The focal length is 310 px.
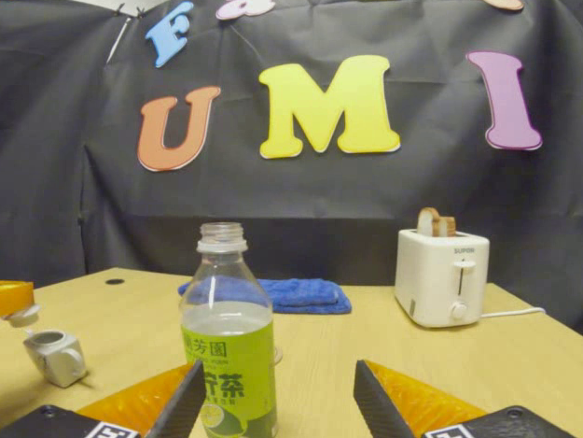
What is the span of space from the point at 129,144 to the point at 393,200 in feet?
3.006

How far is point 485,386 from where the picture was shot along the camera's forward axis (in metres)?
0.238

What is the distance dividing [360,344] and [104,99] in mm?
1384

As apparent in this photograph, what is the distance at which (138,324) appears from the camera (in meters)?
0.453

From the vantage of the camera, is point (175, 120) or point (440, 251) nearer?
point (440, 251)

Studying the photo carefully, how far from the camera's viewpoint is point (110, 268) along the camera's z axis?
0.971 metres

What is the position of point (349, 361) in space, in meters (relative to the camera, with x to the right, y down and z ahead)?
(0.078, 0.214, 0.351)

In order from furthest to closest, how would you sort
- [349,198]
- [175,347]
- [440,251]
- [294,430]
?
[349,198]
[440,251]
[175,347]
[294,430]

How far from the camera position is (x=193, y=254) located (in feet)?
2.754

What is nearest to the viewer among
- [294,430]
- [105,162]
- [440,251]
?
[294,430]

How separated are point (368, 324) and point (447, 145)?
48.5 centimetres

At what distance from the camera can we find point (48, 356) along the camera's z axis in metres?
0.208

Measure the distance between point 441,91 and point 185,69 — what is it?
0.845m

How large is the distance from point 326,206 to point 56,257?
3.325 ft

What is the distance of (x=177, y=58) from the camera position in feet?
3.047

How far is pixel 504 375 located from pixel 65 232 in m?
1.351

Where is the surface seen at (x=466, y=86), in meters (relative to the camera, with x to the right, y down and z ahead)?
(0.438, -0.382, 0.586)

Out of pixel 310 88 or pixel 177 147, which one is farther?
pixel 177 147

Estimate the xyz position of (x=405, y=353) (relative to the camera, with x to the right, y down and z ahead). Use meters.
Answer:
(0.161, 0.210, 0.358)

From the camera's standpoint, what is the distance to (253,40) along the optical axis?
82.5cm

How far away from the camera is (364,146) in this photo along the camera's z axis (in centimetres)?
69.5

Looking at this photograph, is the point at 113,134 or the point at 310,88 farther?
the point at 113,134

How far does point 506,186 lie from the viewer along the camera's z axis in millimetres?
559
